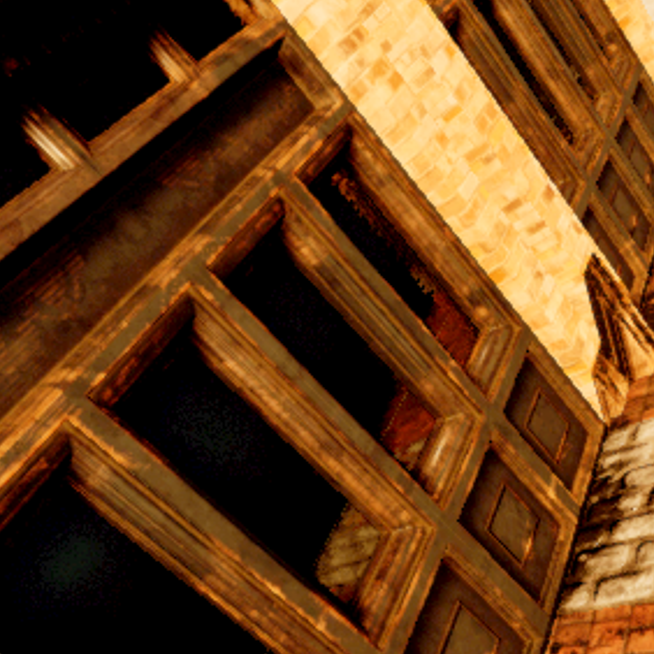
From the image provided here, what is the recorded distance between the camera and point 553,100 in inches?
227

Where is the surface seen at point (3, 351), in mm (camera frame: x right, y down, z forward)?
(-971, 97, 2367)

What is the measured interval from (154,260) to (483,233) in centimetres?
183

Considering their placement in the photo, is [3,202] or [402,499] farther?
[402,499]

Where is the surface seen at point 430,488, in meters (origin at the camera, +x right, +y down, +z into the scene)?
(0.46, 0.73, 3.23)

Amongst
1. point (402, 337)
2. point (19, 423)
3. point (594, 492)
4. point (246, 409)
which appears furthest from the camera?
point (594, 492)

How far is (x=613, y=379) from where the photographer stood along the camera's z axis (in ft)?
14.1

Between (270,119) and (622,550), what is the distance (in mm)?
2533

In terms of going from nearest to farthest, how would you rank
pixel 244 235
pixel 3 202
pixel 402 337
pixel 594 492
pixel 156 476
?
pixel 156 476
pixel 3 202
pixel 244 235
pixel 402 337
pixel 594 492

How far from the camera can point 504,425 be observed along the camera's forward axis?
3672 mm

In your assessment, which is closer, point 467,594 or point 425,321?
point 467,594

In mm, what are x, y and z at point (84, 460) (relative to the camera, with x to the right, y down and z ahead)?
(-748, 428, 2336)

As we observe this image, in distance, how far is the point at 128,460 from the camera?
2370 millimetres

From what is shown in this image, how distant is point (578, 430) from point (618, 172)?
8.32 ft

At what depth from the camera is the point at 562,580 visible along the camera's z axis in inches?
137

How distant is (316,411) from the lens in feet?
9.72

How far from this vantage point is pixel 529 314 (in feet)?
13.5

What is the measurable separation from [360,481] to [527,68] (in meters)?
3.86

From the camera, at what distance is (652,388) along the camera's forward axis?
4.19 m

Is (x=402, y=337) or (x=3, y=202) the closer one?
(x=3, y=202)

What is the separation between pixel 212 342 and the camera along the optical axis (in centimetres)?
287

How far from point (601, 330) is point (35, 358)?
3132 millimetres

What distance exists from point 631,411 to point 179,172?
2753 mm
